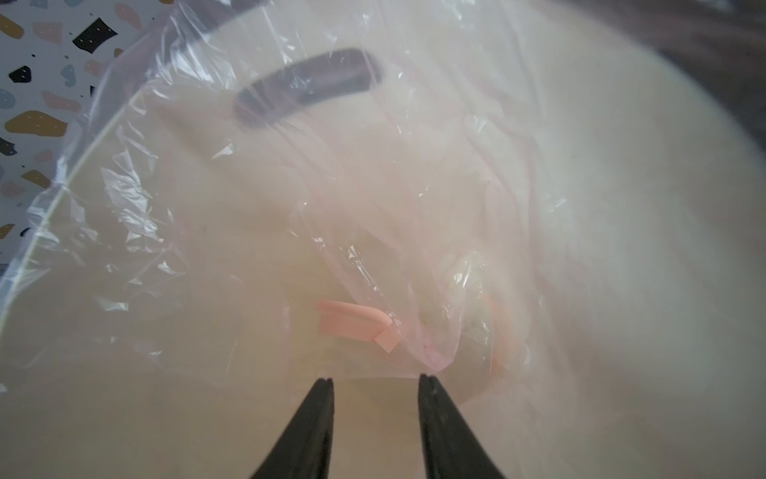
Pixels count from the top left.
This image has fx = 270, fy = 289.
Q1. lateral delta fingertips to the crumpled pink sticky note near [352, 326]
Measure in millimetres. Use a full sentence.
A1. I need to move sideways to line up with the crumpled pink sticky note near [352, 326], and the move is 26 millimeters to the left.

Q2. From this vantage point, how far off is the crumpled pink sticky note near [352, 326]? Measure in millimetres. Use a full sentence.
A2. The crumpled pink sticky note near [352, 326] sits 256 millimeters from the camera.

